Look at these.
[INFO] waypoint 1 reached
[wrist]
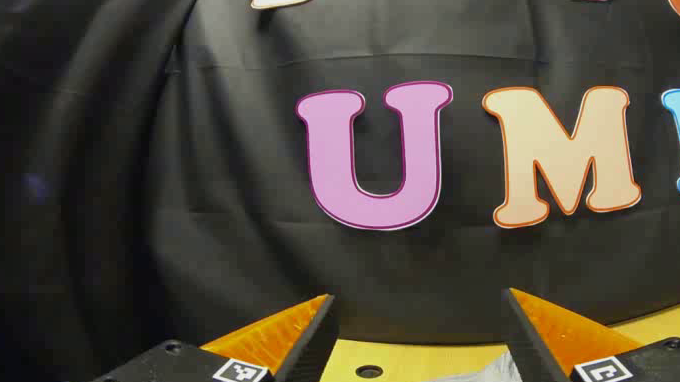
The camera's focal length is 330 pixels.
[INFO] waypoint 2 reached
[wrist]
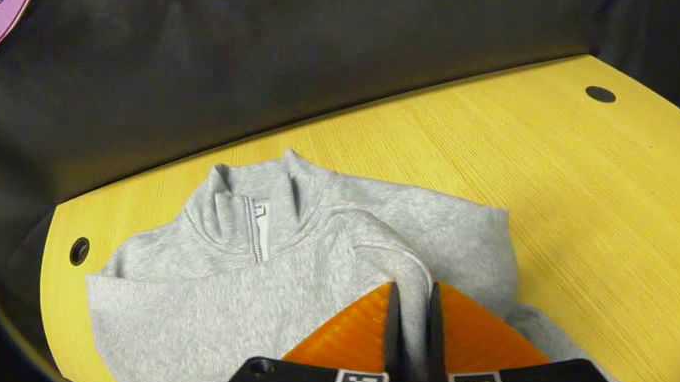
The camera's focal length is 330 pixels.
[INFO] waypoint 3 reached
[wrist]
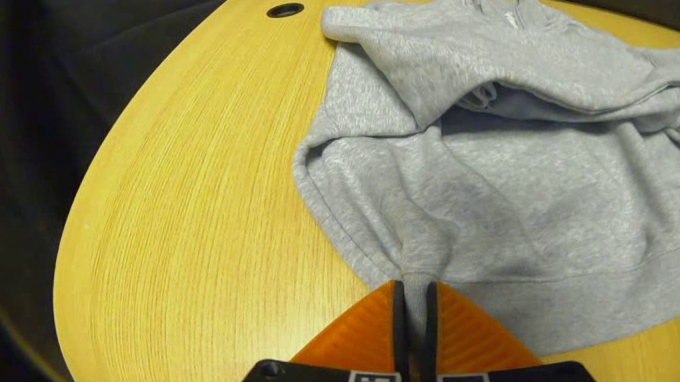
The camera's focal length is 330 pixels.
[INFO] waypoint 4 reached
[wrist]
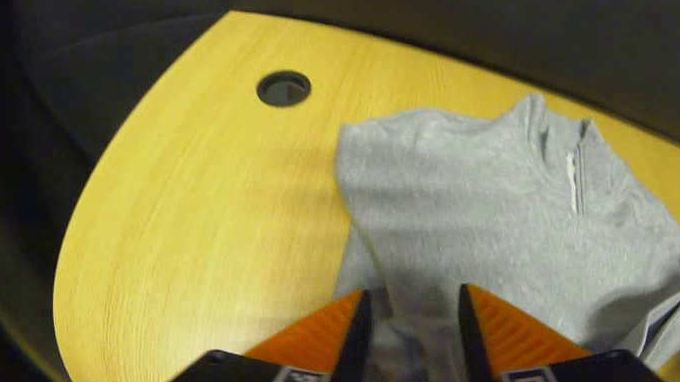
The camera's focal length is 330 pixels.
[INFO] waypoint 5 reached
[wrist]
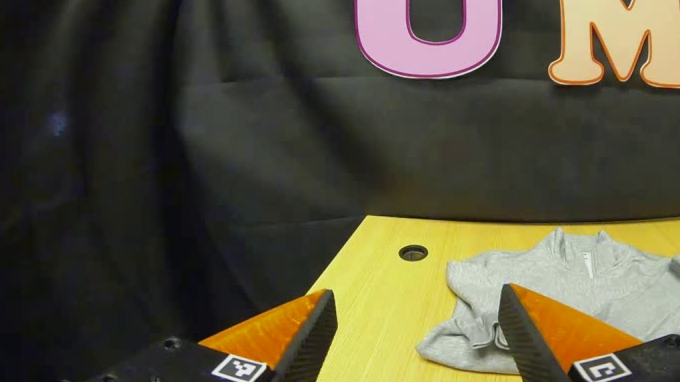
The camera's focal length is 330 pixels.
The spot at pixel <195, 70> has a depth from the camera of 63.2 cm.
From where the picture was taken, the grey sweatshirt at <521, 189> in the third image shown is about 17.8 cm away.
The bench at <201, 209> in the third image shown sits 21.1 cm from the camera.
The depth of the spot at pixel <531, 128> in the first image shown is 51.0 cm.
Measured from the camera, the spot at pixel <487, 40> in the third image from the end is 21.5 cm away.
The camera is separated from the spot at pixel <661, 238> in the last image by 39.2 cm.
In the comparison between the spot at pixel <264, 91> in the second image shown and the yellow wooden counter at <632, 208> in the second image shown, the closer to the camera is the yellow wooden counter at <632, 208> in the second image shown.
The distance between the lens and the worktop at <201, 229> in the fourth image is 22.2 cm.
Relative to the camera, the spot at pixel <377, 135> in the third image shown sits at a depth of 21.5 cm.
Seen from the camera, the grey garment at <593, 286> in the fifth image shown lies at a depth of 33.8 cm.
